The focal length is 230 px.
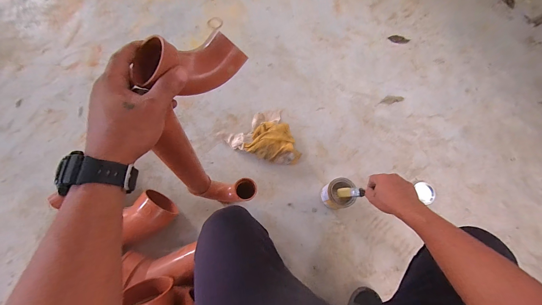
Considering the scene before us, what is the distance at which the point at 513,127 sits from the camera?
2.877ft

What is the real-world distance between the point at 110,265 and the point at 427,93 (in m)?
1.064

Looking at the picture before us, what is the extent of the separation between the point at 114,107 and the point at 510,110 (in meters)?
1.263

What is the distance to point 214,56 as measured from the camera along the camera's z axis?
302 mm

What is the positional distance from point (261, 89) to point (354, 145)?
0.401 metres

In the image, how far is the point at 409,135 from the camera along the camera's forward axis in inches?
34.18

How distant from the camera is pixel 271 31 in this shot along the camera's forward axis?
0.972m

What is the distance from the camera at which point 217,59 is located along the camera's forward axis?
306 millimetres

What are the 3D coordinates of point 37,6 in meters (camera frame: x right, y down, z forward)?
(-1.009, -0.630, 1.015)

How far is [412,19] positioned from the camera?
3.305 feet

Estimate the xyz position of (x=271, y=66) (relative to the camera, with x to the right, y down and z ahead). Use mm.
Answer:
(2, -338, 922)

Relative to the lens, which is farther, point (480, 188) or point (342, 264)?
point (480, 188)

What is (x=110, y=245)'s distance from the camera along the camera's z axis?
0.219 metres

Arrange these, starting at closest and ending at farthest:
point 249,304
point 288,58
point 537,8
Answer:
point 249,304, point 288,58, point 537,8

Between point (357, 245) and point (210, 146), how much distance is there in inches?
22.72

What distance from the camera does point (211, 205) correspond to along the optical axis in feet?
2.442

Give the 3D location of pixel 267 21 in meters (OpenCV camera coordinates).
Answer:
(-0.013, -0.551, 0.988)

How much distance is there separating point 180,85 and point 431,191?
819mm

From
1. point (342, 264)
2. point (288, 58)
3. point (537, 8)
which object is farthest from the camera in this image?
point (537, 8)

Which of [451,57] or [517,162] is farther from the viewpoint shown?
[451,57]

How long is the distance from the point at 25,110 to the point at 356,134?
1.204 m

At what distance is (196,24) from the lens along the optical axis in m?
0.991

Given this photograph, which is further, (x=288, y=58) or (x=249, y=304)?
(x=288, y=58)
